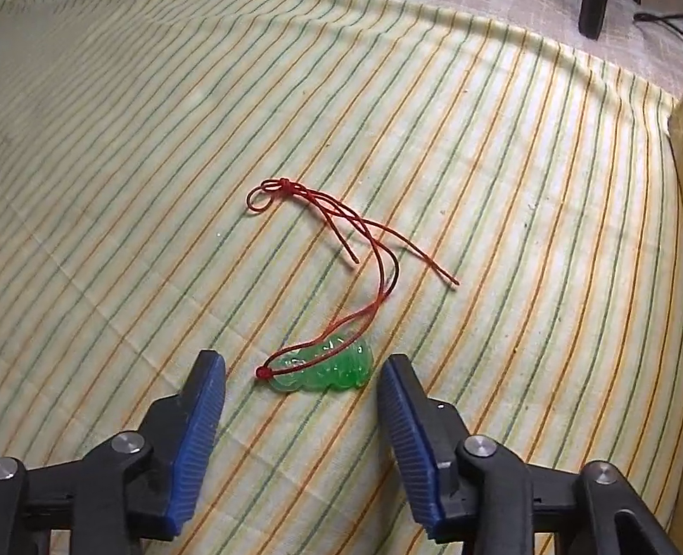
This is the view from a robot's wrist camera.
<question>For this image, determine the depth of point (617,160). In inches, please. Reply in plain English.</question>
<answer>Depth: 6.1 in.</answer>
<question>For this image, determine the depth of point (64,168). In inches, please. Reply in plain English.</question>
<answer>Depth: 6.5 in.</answer>
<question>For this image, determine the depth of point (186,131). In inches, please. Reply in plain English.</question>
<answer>Depth: 6.6 in.</answer>
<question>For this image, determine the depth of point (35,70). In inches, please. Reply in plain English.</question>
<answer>Depth: 7.8 in.</answer>
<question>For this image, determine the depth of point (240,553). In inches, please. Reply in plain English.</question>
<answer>Depth: 4.0 in.</answer>
